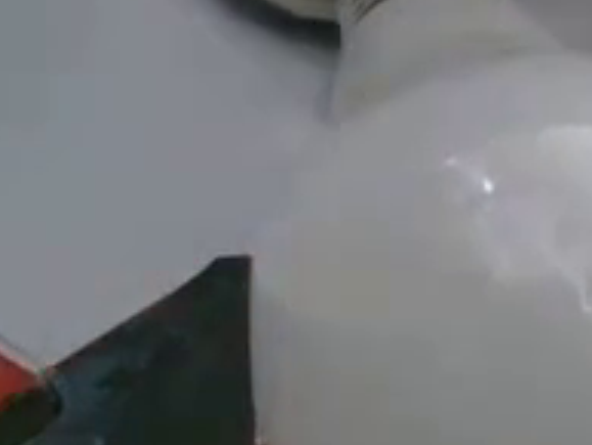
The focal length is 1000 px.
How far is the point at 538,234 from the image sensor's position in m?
0.08

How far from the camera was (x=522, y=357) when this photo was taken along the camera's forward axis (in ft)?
0.27

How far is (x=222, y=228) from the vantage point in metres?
0.15

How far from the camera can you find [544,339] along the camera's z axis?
0.08 m

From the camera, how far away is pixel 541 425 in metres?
0.08

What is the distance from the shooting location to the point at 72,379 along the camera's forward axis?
0.257ft

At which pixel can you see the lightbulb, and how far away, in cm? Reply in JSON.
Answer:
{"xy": [519, 329], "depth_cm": 8.2}

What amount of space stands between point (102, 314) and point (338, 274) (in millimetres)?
71

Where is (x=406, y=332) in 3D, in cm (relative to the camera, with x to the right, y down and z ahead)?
(1.0, 0.9, 8.5)

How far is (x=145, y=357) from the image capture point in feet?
0.27

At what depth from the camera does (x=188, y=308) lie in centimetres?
9.2

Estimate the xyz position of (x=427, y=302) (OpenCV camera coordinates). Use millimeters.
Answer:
(11, 7, 84)
